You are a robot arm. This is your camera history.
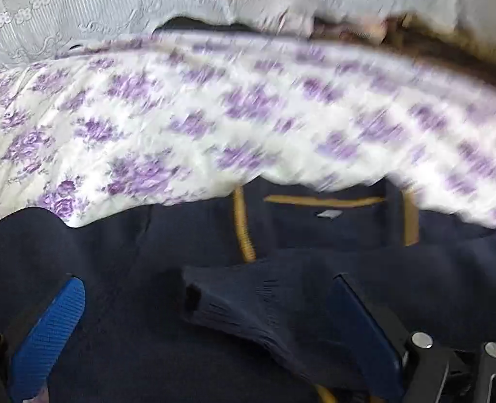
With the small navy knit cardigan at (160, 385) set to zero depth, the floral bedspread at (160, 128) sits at 17.4cm.
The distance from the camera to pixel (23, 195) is 21.3cm.
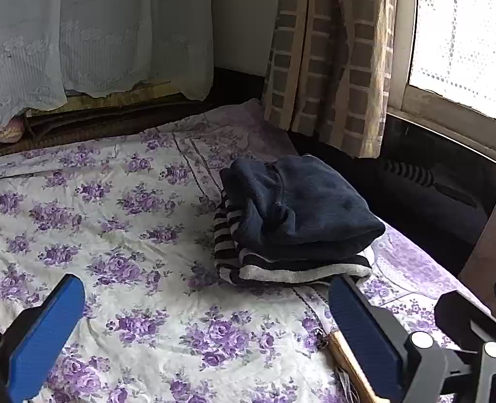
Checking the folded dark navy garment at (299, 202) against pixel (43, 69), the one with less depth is the folded dark navy garment at (299, 202).
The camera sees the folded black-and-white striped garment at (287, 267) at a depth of 33.8cm.
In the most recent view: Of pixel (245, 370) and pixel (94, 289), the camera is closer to pixel (245, 370).
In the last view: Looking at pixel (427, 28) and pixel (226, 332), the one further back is pixel (427, 28).
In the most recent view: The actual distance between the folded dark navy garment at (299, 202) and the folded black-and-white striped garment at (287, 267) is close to 8.9cm.
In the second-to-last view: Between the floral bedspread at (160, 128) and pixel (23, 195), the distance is 16.1cm.
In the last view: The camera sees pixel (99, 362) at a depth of 23.1cm.
